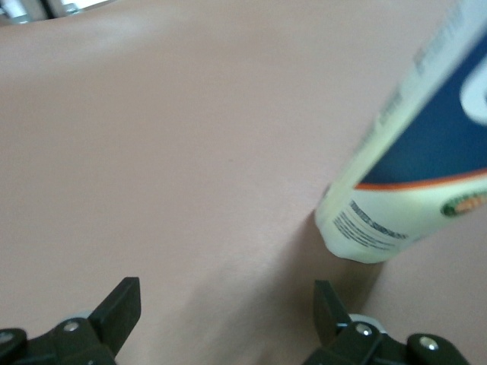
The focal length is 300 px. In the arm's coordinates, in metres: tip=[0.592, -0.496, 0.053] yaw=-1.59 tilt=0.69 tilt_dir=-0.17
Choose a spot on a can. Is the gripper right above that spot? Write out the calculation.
Can: pixel (411, 175)
Spot straight below the gripper: (223, 315)
Gap right in the image ≈ 0.083 m
Gap up in the image ≈ 0.042 m
Image right, in the arm's axes = (cos(yaw), sin(yaw)) = (cos(-1.59), sin(-1.59)) = (-0.019, -1.000)
Image up, in the arm's axes = (-sin(yaw), cos(yaw)) = (1.000, -0.019)
Move = gap right × image right + gap up × image up = 0.083 × (-0.019, -1.000) + 0.042 × (1.000, -0.019) = (0.040, -0.084) m
New position = tip + move = (0.592, -0.496) + (0.040, -0.084) = (0.632, -0.580) m
Length of the move = √(0.040² + (-0.084)²) = 0.093 m
Lined up (within 0.02 m)? 0.093 ≥ 0.02, so no
